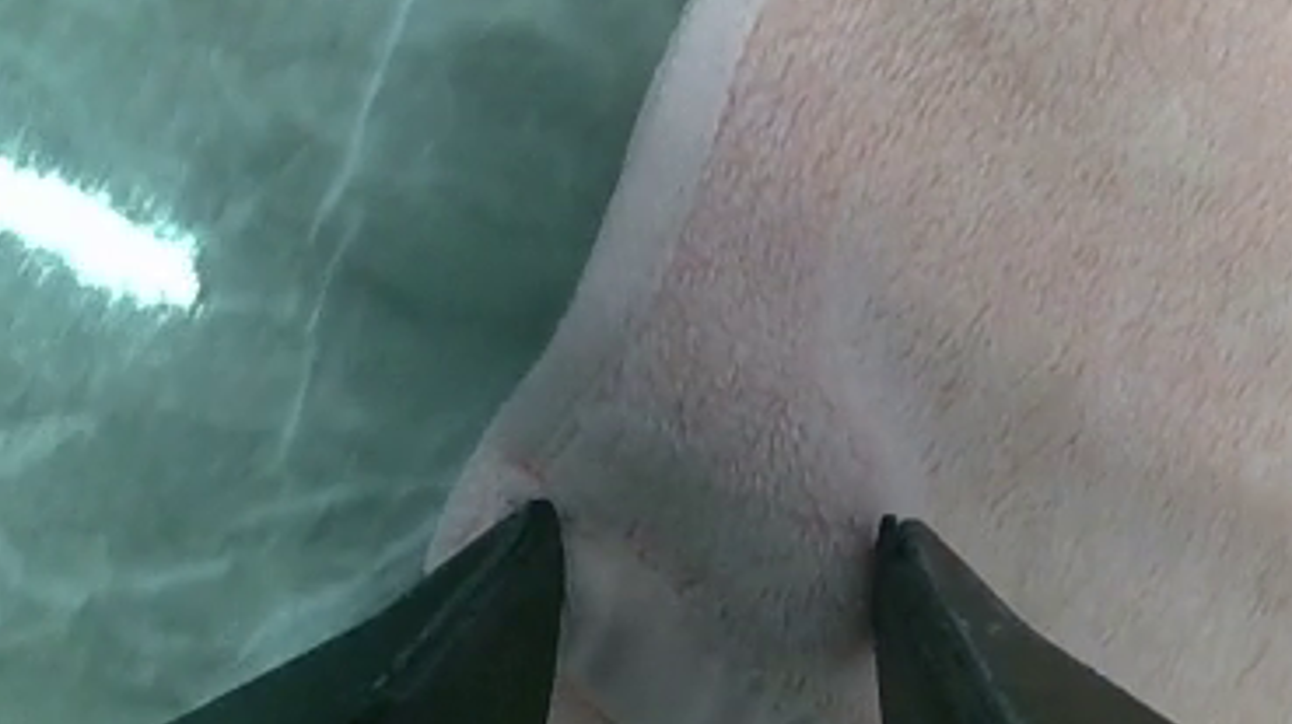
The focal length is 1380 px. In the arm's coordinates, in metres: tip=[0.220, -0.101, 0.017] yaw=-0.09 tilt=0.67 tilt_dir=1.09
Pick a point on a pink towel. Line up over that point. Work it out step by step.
Pink towel: at (1265, 145)
Going straight down, the gripper lands at: (699, 528)
Error right in the image ≈ 0.064 m
Error up in the image ≈ 0.043 m
Image right, in the arm's axes = (cos(yaw), sin(yaw)) = (cos(-0.09), sin(-0.09)) = (0.996, -0.090)
Image up, in the arm's axes = (-sin(yaw), cos(yaw)) = (0.090, 0.996)
Move = error right × image right + error up × image up = 0.064 × (0.996, -0.090) + 0.043 × (0.090, 0.996) = (0.068, 0.037) m
Goal = tip + move = (0.220, -0.101) + (0.068, 0.037) = (0.288, -0.064) m
Length of the move = √(0.068² + 0.037²) = 0.077 m
Lined up to begin with (within 0.02 m)? 0.077 ≥ 0.02, so no
